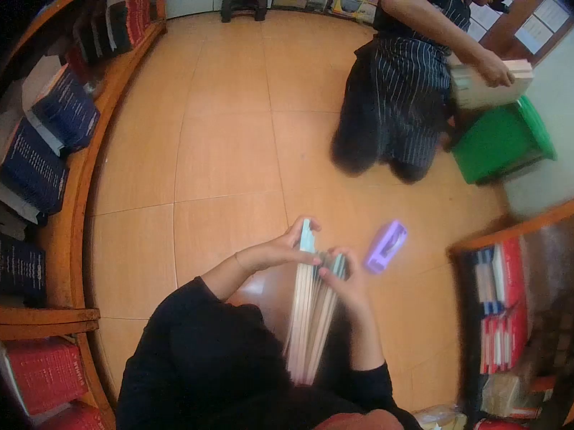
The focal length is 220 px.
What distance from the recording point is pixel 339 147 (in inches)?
30.35

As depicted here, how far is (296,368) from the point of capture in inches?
12.11

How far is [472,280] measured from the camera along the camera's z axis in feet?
2.058

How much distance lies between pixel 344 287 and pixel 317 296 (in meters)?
0.050

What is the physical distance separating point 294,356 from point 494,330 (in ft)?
2.903

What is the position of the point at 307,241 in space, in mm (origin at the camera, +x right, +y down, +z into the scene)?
(36, 48, 387)

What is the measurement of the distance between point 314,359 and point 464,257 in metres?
0.780

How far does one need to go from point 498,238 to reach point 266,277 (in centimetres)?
91.3

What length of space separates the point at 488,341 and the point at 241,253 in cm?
101.5

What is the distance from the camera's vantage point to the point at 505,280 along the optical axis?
1.625 ft

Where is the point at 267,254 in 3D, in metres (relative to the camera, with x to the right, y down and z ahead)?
(-0.035, 0.069, 0.381)

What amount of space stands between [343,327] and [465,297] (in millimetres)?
719

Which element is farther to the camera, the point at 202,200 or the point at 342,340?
the point at 202,200

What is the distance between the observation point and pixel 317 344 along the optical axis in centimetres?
32.8

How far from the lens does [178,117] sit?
2.826 ft

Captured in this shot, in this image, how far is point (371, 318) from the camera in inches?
13.22

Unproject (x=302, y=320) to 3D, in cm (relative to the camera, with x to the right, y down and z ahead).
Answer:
(2.4, 17.8, 34.1)

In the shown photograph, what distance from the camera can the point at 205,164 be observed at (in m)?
0.790

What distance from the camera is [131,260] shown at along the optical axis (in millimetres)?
617
